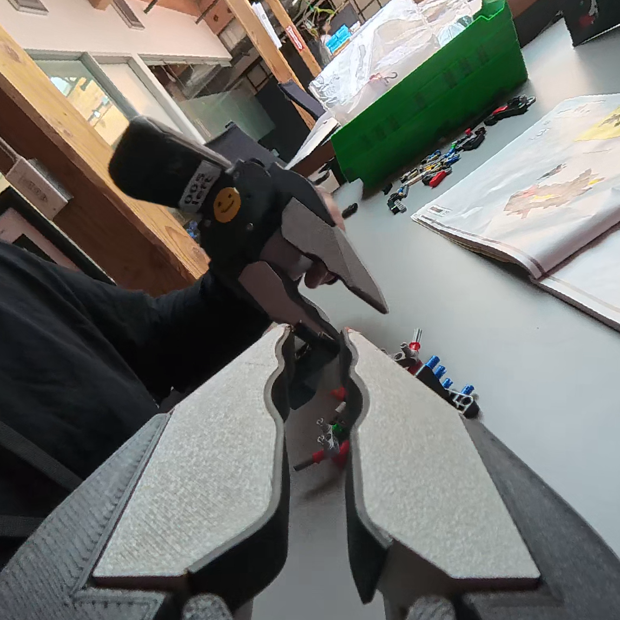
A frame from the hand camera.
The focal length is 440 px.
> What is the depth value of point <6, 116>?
1017 millimeters
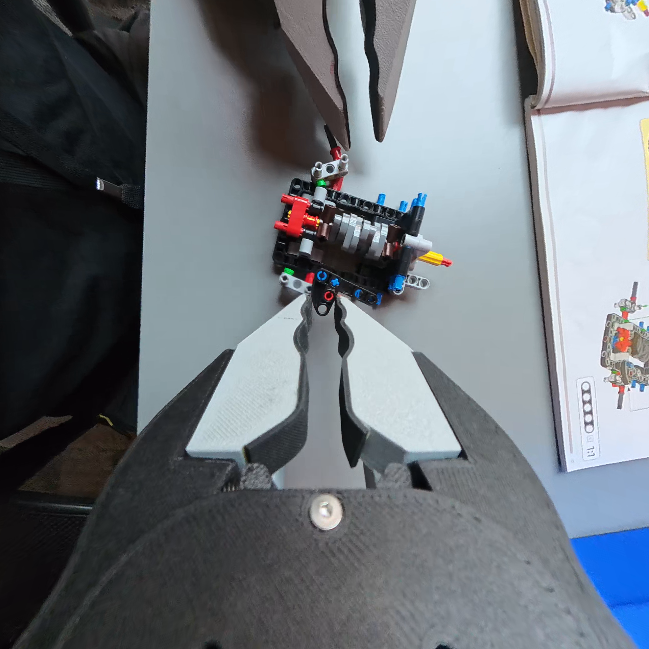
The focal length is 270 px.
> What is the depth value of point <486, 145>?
192 millimeters
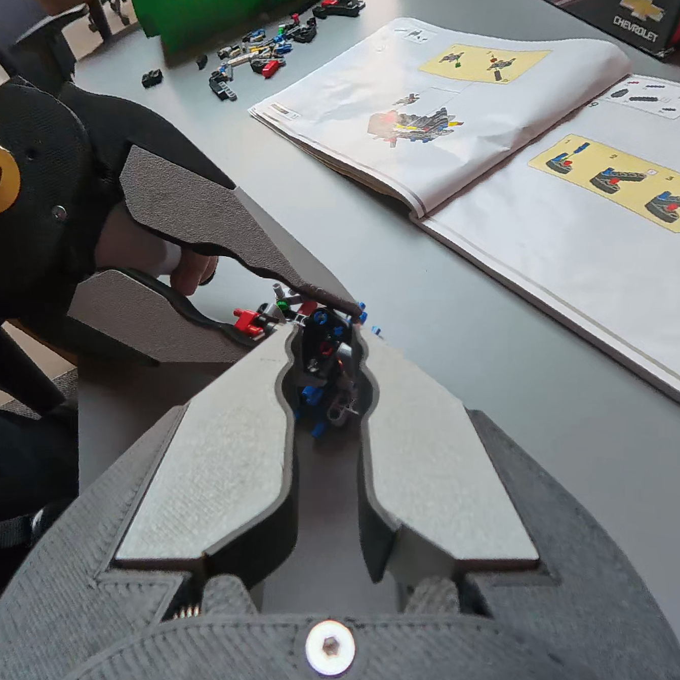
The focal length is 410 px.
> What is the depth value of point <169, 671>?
44 millimeters
